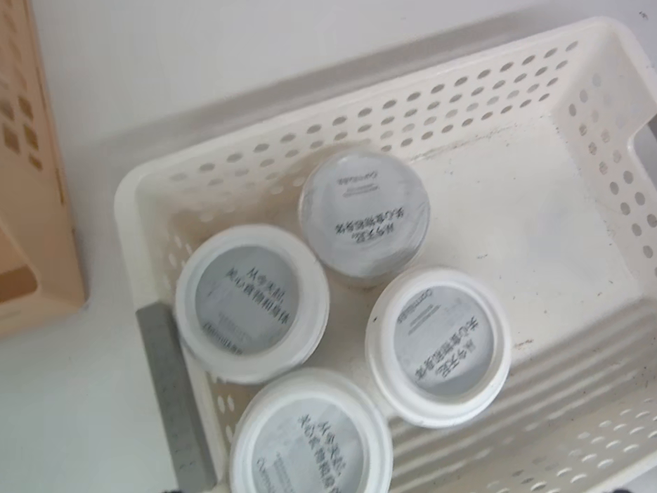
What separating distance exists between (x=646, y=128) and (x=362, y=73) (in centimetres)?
19.5

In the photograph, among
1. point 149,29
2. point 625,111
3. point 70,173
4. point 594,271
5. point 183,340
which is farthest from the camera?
point 149,29

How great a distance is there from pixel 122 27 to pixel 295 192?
0.18m

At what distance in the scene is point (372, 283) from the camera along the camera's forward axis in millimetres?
251

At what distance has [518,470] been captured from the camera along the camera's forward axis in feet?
0.82

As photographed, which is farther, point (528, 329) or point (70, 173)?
point (70, 173)

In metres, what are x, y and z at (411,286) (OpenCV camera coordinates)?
(0.041, 0.018, 0.222)

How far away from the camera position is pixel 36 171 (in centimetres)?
30.4

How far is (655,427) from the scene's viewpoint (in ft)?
0.70

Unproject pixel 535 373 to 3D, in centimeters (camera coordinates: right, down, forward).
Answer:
(13.1, 7.4, 28.1)

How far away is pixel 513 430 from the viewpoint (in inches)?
10.80

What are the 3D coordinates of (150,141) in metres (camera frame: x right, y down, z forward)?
(-0.118, -0.067, 0.343)

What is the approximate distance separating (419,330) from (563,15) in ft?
0.95

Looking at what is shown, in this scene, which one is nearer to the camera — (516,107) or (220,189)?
(220,189)

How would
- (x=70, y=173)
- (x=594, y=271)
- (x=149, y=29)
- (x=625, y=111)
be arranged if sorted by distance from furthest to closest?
(x=149, y=29), (x=70, y=173), (x=594, y=271), (x=625, y=111)

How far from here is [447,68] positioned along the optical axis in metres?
0.25

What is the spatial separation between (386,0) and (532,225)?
202mm

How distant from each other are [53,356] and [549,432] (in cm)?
30.0

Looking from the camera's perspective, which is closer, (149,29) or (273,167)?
(273,167)

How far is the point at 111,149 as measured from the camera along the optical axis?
1.124 feet

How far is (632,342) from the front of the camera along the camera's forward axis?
282 mm

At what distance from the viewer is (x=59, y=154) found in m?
0.34

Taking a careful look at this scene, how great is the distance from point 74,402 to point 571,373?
0.30m
